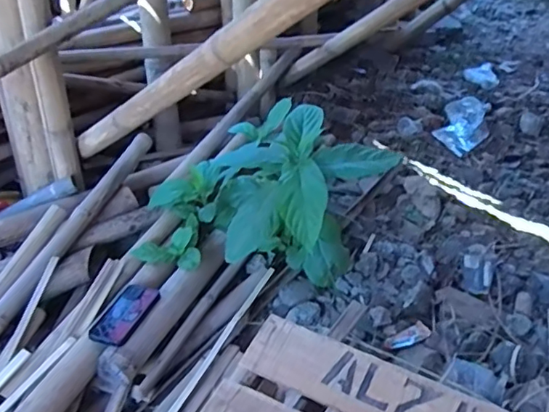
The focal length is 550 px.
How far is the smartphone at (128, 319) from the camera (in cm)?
113.8
